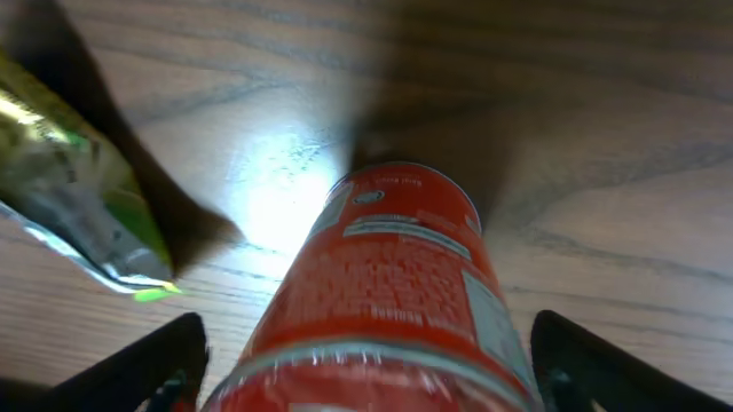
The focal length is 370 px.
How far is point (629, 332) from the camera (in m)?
0.161
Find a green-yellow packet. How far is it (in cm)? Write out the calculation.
Pixel: (69, 195)
Edge pixels: (31, 234), (112, 143)
Span in pixels = √((112 − 31)² + (234 − 143)²) = 122 px
Physical span ≈ 4.3 cm
Distance from the camera = focal length × physical span / span in pixels = 370 × 4.3 / 122 = 13.0 cm
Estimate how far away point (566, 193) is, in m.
0.142
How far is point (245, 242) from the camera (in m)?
0.167
